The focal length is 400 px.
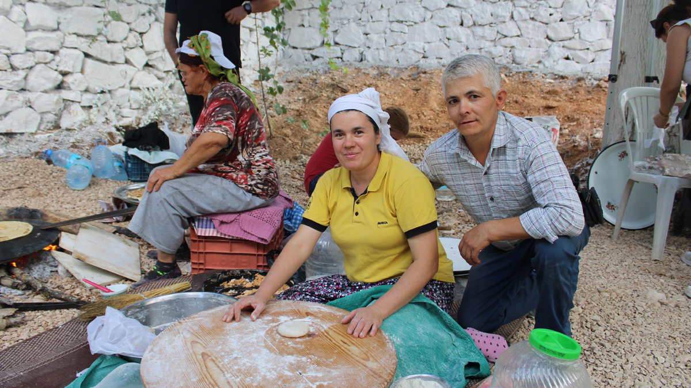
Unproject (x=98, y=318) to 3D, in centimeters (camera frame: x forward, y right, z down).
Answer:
(188, -115, 58)

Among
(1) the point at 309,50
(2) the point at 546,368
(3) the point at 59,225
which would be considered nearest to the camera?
(2) the point at 546,368

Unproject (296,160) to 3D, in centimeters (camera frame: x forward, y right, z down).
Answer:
(616, -75, -52)

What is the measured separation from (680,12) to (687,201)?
1627 mm

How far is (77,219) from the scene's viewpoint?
296 centimetres

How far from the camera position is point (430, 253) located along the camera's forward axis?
1.75m

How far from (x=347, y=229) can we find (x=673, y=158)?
2934 millimetres

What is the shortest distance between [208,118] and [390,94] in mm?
4514

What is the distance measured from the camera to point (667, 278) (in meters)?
2.88

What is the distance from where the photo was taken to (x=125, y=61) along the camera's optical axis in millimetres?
5660

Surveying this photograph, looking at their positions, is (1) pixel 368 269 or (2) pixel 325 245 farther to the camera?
(2) pixel 325 245

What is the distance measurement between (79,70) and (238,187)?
12.6ft

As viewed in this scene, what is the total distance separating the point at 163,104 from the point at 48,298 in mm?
3997

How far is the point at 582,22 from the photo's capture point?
6305 mm

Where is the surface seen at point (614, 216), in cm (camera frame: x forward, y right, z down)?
(399, 265, 23)

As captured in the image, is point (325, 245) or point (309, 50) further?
point (309, 50)

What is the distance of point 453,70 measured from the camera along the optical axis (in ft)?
6.06

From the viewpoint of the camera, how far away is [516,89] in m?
6.43

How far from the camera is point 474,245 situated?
183 centimetres

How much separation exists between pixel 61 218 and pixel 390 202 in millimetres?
2999

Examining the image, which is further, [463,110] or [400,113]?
[400,113]

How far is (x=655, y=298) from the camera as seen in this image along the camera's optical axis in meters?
2.60

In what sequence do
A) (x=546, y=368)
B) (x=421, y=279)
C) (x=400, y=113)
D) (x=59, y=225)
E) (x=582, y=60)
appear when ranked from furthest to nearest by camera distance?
(x=582, y=60) → (x=400, y=113) → (x=59, y=225) → (x=421, y=279) → (x=546, y=368)
